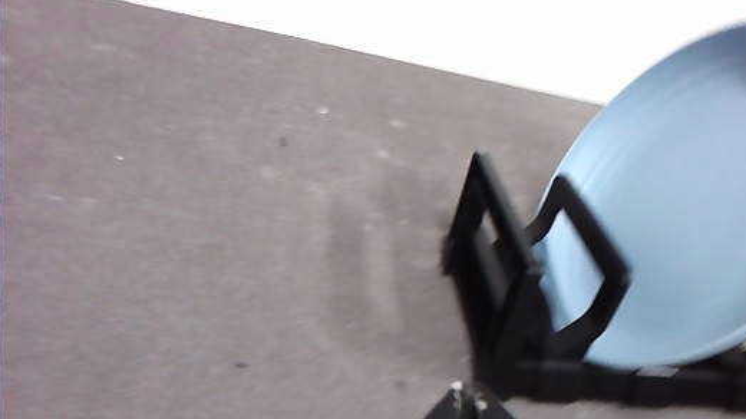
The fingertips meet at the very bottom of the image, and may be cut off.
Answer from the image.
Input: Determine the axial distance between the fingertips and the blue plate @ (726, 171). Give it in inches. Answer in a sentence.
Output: Projected onto the approach axis, the distance from the fingertips to the blue plate @ (726, 171) comes to 9.4 in.
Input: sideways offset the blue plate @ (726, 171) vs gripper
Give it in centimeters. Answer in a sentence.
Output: The off-center distance of the blue plate @ (726, 171) from the gripper centerline is 14.0 cm to the right.
